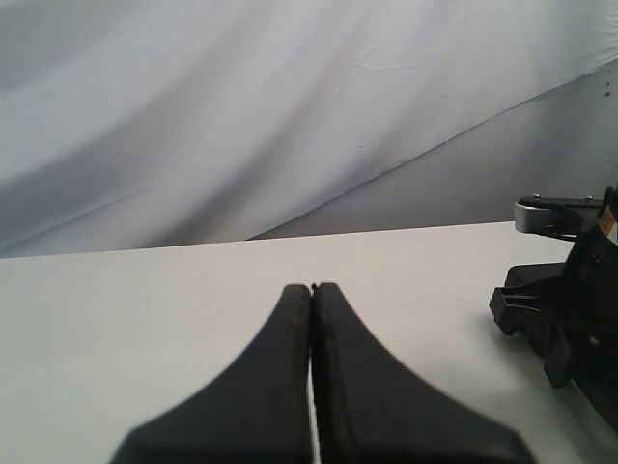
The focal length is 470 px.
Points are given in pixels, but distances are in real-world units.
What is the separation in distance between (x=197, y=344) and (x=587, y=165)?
911 millimetres

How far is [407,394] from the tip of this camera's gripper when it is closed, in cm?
5.4

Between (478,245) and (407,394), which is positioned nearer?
(407,394)

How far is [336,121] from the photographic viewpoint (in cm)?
91.0

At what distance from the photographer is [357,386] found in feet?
0.23

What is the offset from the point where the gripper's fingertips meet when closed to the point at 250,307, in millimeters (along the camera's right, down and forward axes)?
(-67, 80, 425)

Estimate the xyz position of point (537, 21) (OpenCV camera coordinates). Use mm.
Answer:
(428, -351, 894)

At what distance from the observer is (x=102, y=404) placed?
41.8 centimetres

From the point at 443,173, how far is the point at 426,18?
0.30m

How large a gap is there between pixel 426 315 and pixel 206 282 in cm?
27.5

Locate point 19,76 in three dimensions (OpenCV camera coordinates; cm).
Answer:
(-46.6, -21.7, 77.9)

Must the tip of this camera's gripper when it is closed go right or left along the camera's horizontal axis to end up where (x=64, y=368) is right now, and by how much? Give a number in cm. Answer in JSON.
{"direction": "left", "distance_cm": 23.8}

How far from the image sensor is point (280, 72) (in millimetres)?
858

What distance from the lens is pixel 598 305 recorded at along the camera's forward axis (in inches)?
13.73

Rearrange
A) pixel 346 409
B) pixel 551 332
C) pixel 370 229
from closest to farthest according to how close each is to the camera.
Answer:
pixel 346 409
pixel 551 332
pixel 370 229

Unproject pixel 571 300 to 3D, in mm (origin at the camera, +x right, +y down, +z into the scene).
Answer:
(210, 71, 383)

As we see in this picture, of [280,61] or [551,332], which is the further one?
[280,61]

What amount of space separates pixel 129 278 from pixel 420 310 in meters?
0.38

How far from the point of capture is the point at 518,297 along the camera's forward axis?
1.419 feet

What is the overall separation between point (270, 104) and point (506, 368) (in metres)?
0.61

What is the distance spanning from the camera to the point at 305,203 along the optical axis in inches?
38.06

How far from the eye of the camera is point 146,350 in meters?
0.48

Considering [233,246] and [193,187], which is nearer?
[233,246]

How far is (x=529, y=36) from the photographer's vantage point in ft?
2.96

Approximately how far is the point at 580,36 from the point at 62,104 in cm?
94.6

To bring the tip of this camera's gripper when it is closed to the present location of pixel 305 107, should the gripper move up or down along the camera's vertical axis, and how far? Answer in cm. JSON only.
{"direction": "up", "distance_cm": 22.4}

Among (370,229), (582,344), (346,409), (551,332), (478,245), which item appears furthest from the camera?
(370,229)
